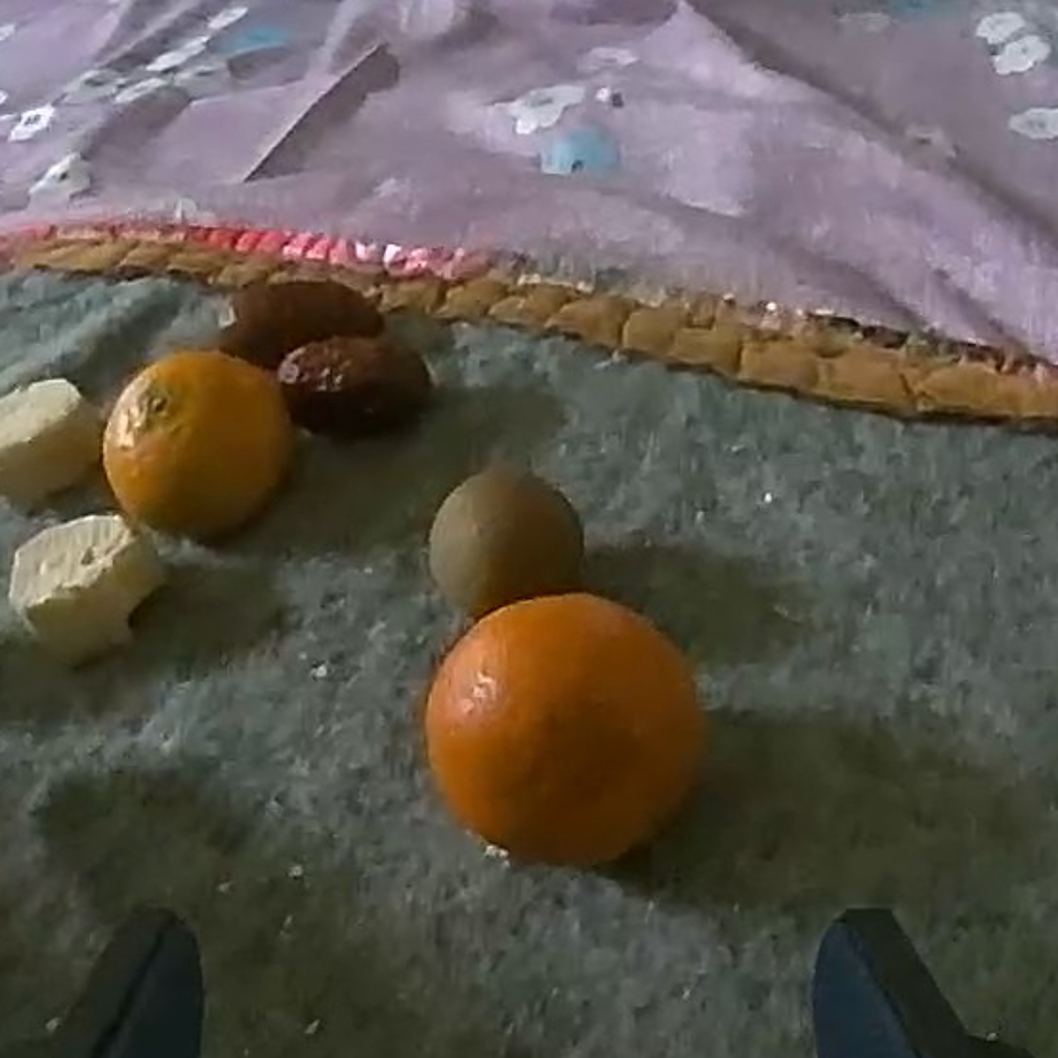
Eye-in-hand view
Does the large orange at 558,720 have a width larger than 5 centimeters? no
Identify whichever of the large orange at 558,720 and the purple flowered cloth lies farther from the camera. the purple flowered cloth
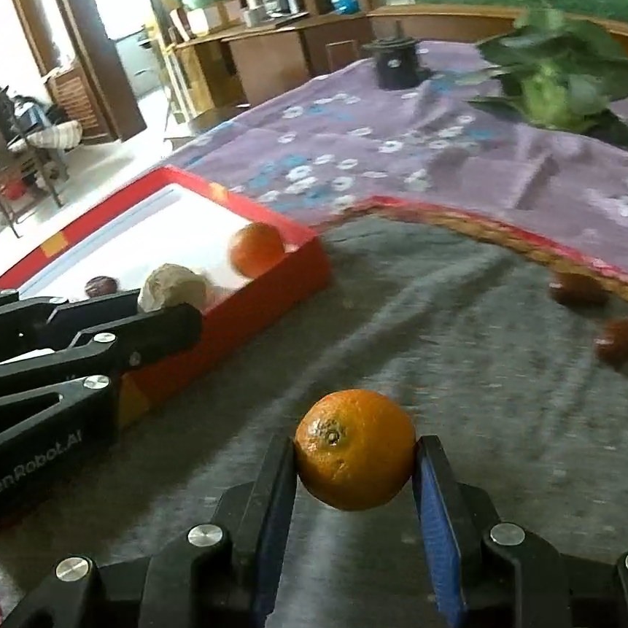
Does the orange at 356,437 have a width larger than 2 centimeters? yes
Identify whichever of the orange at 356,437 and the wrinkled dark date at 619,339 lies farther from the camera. the wrinkled dark date
